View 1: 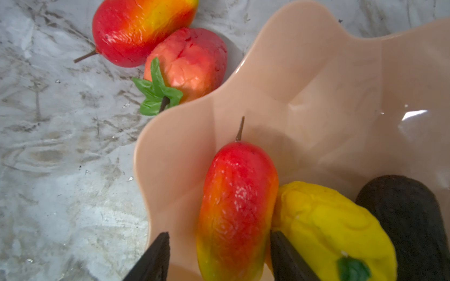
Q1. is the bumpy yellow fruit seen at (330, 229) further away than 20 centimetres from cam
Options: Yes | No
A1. No

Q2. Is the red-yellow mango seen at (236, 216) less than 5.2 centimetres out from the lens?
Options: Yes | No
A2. No

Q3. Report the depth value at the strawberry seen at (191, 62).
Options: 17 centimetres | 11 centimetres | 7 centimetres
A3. 11 centimetres

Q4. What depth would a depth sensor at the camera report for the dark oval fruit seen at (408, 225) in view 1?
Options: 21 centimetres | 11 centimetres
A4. 11 centimetres

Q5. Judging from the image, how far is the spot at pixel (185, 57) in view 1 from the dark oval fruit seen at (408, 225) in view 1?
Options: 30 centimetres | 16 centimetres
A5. 16 centimetres

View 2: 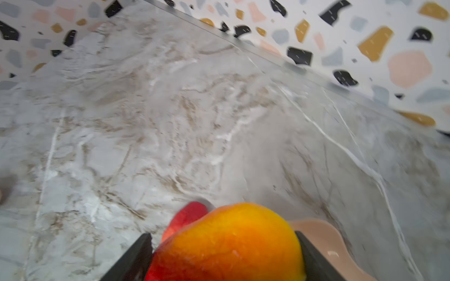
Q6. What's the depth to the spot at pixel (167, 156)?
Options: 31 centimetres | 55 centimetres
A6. 31 centimetres

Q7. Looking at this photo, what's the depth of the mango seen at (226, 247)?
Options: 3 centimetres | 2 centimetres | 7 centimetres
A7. 7 centimetres

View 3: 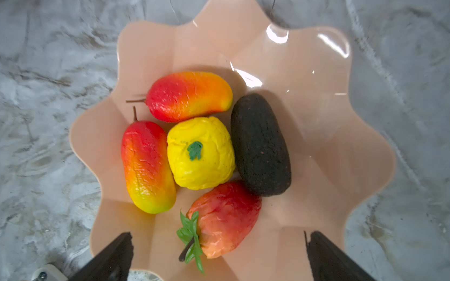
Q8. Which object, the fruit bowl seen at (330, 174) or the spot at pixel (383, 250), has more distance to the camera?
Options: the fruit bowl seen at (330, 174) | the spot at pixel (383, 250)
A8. the spot at pixel (383, 250)

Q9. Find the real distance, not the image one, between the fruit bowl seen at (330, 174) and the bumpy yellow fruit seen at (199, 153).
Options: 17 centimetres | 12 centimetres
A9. 12 centimetres

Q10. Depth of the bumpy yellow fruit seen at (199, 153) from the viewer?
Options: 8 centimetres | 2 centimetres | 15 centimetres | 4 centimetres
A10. 15 centimetres

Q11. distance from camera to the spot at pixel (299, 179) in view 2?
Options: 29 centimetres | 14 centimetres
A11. 29 centimetres

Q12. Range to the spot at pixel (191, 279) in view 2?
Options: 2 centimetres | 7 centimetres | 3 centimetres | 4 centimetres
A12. 7 centimetres

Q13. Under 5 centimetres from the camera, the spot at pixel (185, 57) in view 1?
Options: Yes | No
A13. No

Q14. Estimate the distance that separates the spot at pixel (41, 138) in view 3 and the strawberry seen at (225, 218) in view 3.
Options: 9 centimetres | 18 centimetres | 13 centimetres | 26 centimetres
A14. 26 centimetres

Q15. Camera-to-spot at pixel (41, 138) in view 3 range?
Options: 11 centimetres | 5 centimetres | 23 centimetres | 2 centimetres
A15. 23 centimetres

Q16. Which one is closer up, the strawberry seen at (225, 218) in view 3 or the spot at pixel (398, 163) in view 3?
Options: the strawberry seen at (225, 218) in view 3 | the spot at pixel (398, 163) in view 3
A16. the strawberry seen at (225, 218) in view 3

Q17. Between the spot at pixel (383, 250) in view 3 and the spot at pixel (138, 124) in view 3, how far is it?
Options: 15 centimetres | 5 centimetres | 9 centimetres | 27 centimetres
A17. 27 centimetres

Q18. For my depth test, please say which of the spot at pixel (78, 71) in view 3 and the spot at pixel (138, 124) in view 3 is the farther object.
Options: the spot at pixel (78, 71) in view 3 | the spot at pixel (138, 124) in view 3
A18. the spot at pixel (78, 71) in view 3

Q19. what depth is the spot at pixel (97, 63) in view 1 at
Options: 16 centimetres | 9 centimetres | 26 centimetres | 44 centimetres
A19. 16 centimetres

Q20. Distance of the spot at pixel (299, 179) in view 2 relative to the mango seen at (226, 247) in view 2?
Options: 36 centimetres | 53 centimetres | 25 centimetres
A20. 25 centimetres

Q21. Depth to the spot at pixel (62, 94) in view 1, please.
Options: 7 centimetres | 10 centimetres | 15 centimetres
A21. 15 centimetres

